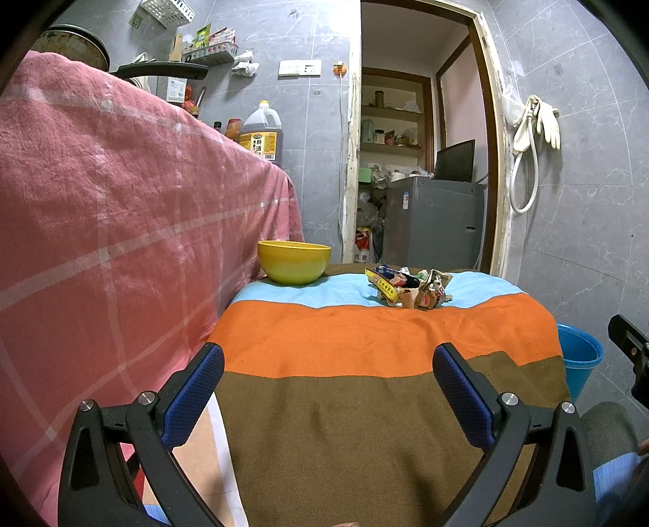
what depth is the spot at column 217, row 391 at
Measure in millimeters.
It's roughly 173 mm from the lens.

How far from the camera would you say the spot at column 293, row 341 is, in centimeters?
Approximately 25.2 cm.

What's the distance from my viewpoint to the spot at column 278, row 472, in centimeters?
11.2 cm.

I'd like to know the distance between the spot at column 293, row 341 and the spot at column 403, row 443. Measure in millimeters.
Roughly 153 mm in a straight line.

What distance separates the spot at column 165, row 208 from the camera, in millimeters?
Roughly 187 mm.

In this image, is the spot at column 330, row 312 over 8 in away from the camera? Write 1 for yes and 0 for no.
1

